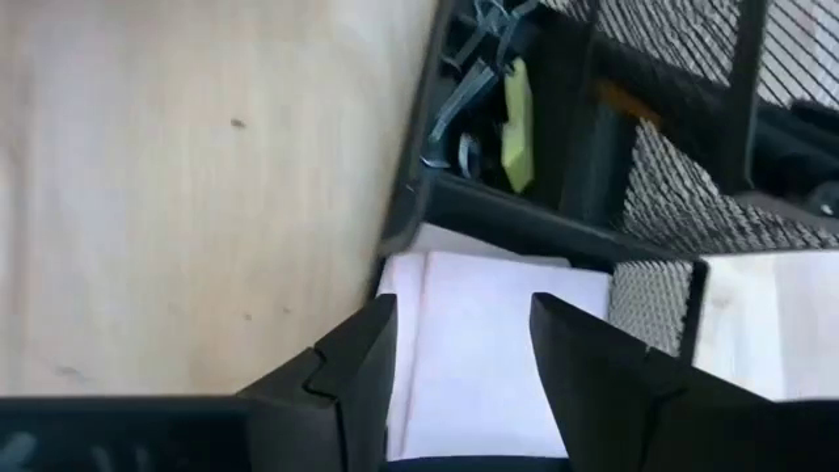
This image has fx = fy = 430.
Q1. Which direction, left or right, aligns the end effector with the pink notepad at (505, 333)? Use a full sentence.
A1. The pink notepad at (505, 333) is positioned to the gripper's right.

Q2. Tell me the up/down offset of the pink notepad at (505, 333) relative to the end effector's line of sight in the wrist image. (in millimetres) Use a full sentence.
A2. For the arm to point straight at the pink notepad at (505, 333), its up/down shift in the gripper's own frame is 45mm down.

Q3. Determine the axial distance between the fingertips and the pink notepad at (505, 333). (in millimetres) Use a full sentence.
A3. The along-axis distance from the fingertips to the pink notepad at (505, 333) works out to 57mm.

